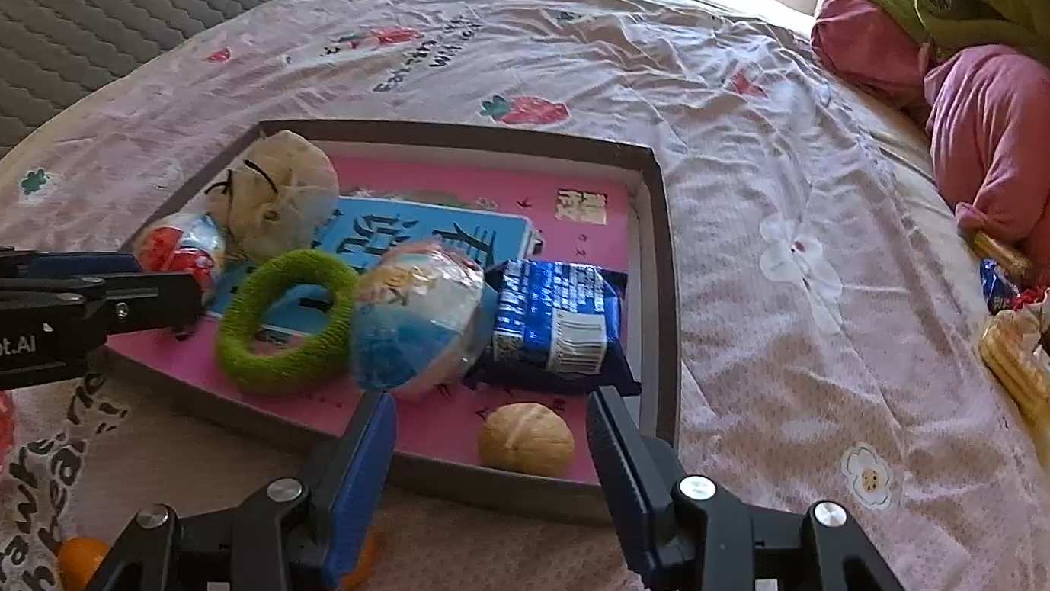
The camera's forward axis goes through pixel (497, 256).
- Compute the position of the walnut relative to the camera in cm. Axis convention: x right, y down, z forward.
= 1.0, 5.0, 14.0
